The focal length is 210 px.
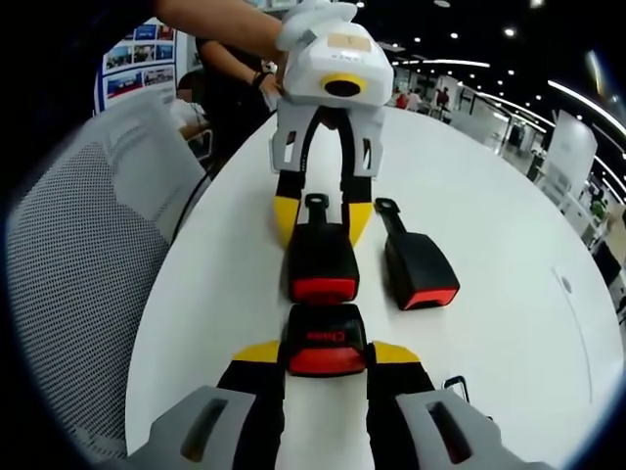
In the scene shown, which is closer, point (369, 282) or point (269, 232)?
point (369, 282)

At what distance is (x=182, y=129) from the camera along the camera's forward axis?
4.200ft

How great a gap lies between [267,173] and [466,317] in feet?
1.108

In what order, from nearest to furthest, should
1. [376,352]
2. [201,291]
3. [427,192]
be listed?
[376,352]
[201,291]
[427,192]

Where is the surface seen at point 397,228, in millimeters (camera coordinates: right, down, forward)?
(87, -16, 222)

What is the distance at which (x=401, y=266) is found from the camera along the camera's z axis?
0.532ft

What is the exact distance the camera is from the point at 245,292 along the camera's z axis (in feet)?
0.550

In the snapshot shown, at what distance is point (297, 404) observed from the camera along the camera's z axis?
0.107m

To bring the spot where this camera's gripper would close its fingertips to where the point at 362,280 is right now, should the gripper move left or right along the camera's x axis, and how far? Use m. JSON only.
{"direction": "right", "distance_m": 0.034}

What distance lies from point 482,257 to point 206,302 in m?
0.318

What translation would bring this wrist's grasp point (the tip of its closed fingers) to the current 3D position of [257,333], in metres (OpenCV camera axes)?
(-0.052, 0.007, 0.017)

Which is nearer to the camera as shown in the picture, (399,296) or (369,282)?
(399,296)

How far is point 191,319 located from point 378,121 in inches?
9.19

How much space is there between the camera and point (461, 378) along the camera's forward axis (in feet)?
0.363

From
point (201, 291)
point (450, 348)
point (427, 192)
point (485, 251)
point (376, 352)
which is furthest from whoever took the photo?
point (427, 192)

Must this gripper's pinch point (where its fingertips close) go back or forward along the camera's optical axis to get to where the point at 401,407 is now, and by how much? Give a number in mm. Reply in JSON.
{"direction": "back", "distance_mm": 76}

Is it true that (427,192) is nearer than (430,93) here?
Yes

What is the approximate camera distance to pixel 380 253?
208mm

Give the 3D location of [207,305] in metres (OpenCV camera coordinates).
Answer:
(-0.097, 0.054, 0.154)

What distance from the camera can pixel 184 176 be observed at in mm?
253

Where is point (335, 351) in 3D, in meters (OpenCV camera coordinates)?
(0.008, 0.061, 0.105)

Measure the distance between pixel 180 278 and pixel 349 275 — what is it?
0.530ft

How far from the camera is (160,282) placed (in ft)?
0.537

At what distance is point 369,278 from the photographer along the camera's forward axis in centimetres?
18.5

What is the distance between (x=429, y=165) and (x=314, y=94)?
0.396 m

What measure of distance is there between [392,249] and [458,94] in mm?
6472

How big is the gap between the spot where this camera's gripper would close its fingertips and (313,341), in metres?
0.020
